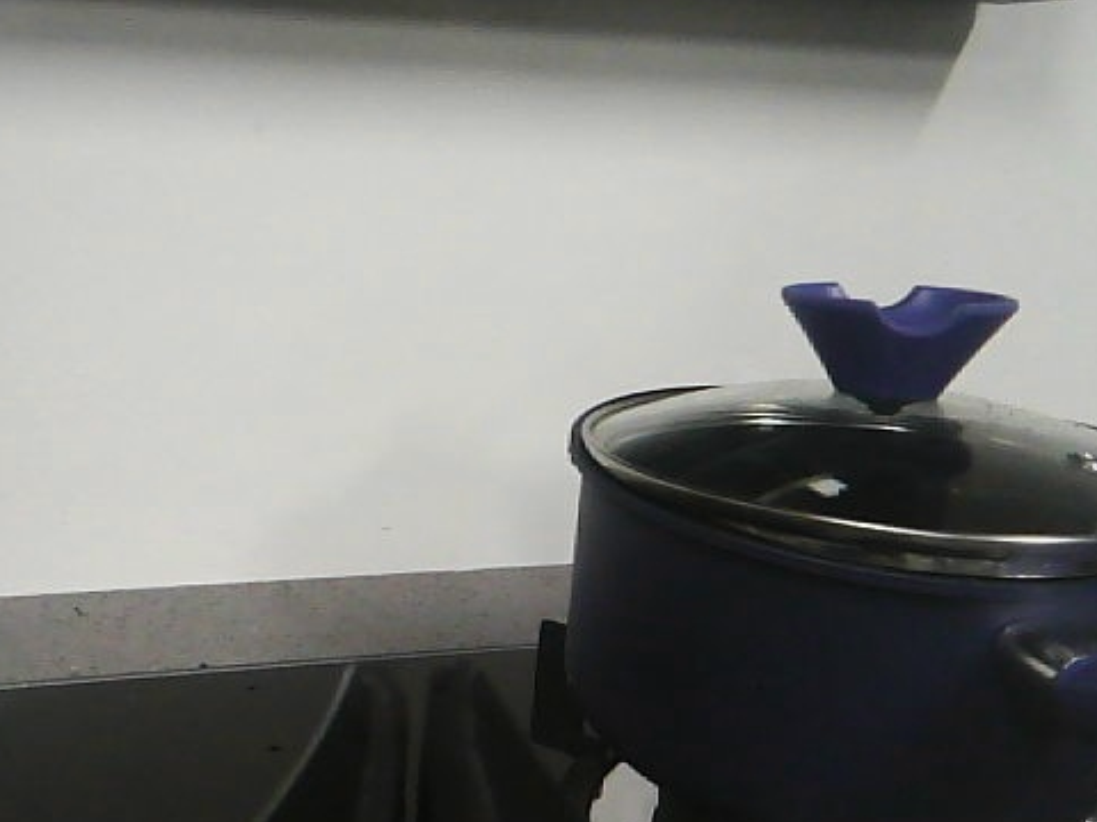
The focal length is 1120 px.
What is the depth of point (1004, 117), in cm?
60.5
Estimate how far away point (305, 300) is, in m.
0.544
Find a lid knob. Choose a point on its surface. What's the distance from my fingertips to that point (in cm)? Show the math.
Where the fingertips would meet: at (415, 745), depth ≈ 11.6 cm
Lid knob: at (892, 357), depth ≈ 29.7 cm
Forward = object depth - fingertip depth = 29.7 - 11.6 = 18.1 cm
Right of the fingertips ≈ 12.4 cm
Down from the fingertips ≈ -5.1 cm
Distance = sqrt(forward^2 + right^2 + down^2) = sqrt(18.1^2 + 12.4^2 + (-5.1)^2) = 22.5 cm
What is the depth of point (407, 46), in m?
0.521
